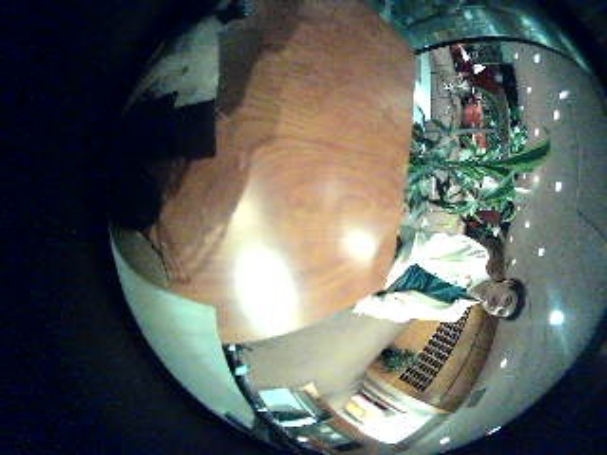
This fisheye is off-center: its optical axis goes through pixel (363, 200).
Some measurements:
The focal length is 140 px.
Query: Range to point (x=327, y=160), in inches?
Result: 6.3 inches
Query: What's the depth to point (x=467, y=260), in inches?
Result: 20.3 inches
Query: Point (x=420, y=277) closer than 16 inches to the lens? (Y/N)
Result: N
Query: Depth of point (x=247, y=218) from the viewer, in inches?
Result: 4.3 inches
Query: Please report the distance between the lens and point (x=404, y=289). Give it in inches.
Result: 23.6 inches
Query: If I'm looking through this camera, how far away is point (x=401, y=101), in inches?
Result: 9.3 inches
